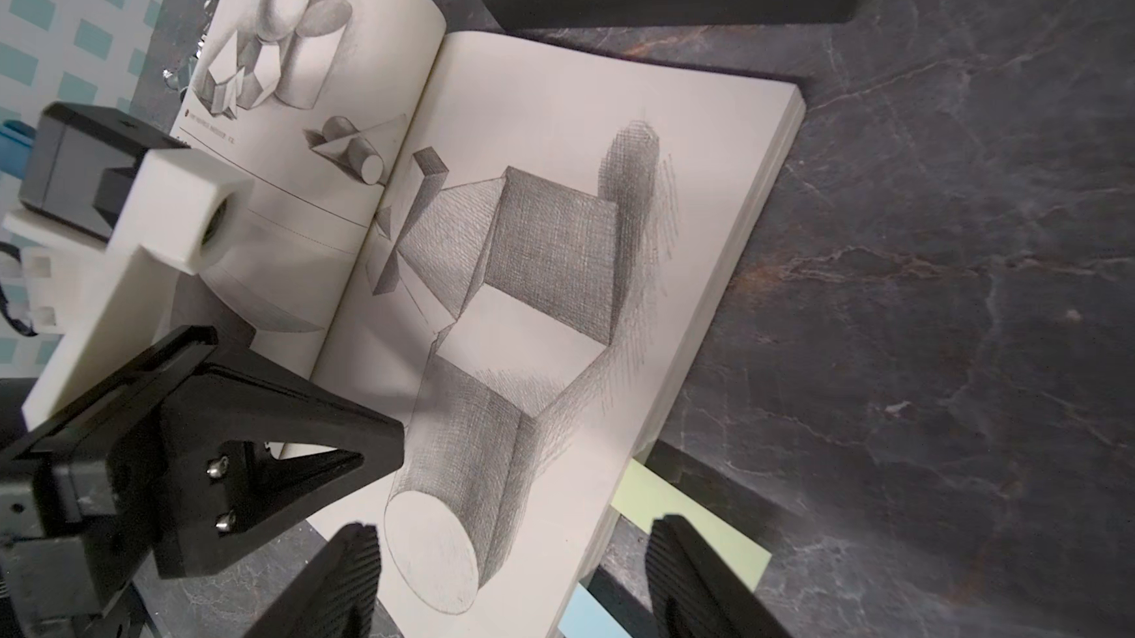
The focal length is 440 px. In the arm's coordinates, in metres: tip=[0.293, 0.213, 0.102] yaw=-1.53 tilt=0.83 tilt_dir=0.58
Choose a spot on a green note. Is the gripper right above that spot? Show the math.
Green note: pixel (669, 490)
Where the gripper would land: (621, 498)
Offset right in the picture ~ 0.017 m
Offset up in the picture ~ 0.003 m
Picture right, in the arm's axes = (cos(yaw), sin(yaw)) = (cos(-1.53), sin(-1.53)) = (0.041, -0.999)
Picture up, in the arm's axes = (-sin(yaw), cos(yaw)) = (0.999, 0.041)
Move = offset right * picture right + offset up * picture up = 0.017 * (0.041, -0.999) + 0.003 * (0.999, 0.041) = (0.004, -0.017) m
Goal = tip + move = (0.293, 0.213) + (0.004, -0.017) = (0.297, 0.196) m
Length of the move = sqrt(0.004**2 + (-0.017)**2) = 0.017 m
Lined up (within 0.02 m)? 0.017 < 0.02, so yes
